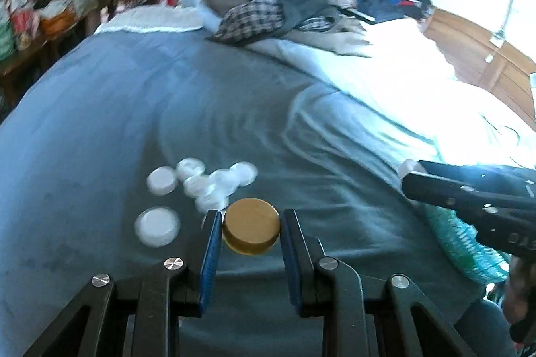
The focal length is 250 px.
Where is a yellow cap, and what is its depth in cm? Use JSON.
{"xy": [252, 223], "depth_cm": 11.8}
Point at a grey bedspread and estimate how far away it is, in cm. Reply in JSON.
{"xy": [51, 198], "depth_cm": 21.1}
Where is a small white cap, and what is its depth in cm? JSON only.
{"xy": [157, 225], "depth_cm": 21.5}
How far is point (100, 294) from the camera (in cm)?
5.7
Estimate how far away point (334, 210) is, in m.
0.289
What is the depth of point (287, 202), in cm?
28.8
